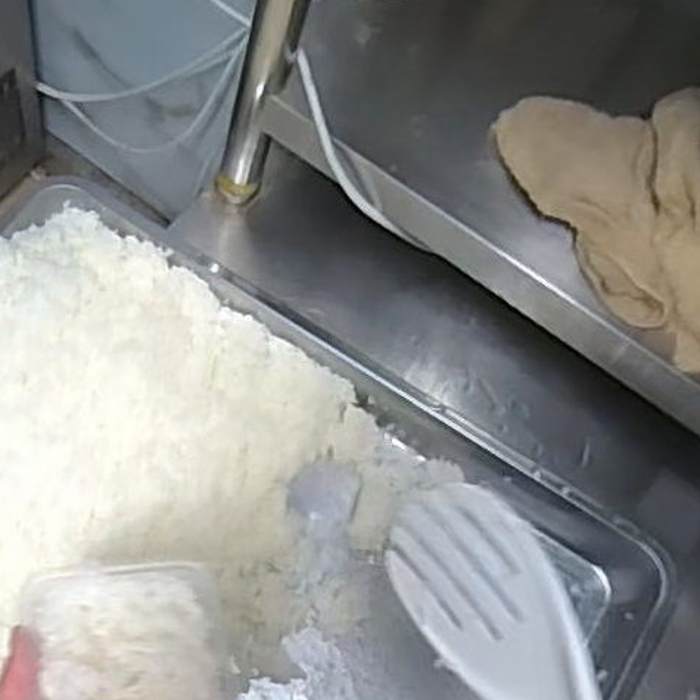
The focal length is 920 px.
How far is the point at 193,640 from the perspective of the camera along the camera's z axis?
1.596 ft

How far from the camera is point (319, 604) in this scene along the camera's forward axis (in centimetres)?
68.0

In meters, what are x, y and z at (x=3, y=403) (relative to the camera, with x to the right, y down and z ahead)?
(-0.256, 0.039, 0.644)

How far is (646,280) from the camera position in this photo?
67.7cm

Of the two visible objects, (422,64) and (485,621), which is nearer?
(485,621)

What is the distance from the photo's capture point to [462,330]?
0.821 metres

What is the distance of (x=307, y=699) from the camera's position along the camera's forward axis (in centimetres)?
65.9

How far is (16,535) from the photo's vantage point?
0.610 meters

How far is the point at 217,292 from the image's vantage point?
748mm

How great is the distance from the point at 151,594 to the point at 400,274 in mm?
417

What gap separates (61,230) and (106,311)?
0.090 meters

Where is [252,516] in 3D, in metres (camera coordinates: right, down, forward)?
(-0.073, 0.123, 0.671)

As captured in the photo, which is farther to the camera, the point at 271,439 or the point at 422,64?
the point at 422,64

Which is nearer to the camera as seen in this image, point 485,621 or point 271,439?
point 485,621

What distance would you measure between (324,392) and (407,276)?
15.2cm

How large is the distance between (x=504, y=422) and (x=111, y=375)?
32.9 cm

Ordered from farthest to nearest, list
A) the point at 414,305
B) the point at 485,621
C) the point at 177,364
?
1. the point at 414,305
2. the point at 177,364
3. the point at 485,621

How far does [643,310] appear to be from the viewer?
2.258ft

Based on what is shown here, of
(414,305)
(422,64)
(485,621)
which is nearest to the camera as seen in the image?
(485,621)

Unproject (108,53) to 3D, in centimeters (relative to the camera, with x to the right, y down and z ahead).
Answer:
(-38.3, -46.9, 141.6)

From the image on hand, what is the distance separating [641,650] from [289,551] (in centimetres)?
25.8

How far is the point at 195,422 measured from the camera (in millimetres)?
683

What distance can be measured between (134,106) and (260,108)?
0.818m
